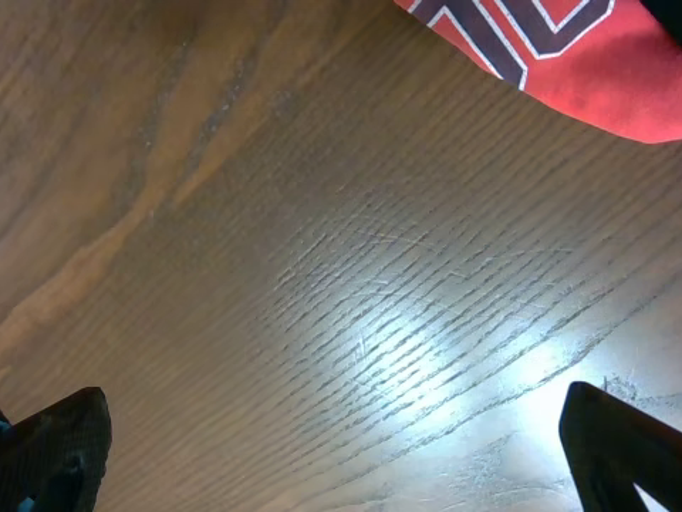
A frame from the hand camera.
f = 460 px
From the camera, how far is the point at (654, 276)? Use inches.

7.3 in

From the camera, how far is the point at (125, 64)? Use inches.

7.3 in

The point at (654, 276) from the point at (98, 206), distance? Use inches.

9.4 in

Estimate, in the real 3D scene, the distance from the point at (14, 46) to the point at (426, 188). Use inches.

7.1 in

From the camera, how far is the point at (98, 206)? Use inches.

8.1 in

Estimate the camera's range to the point at (452, 189). Use inches.

7.3 in

Give me the range from the camera to the point at (426, 188). Use inches.

7.3 in

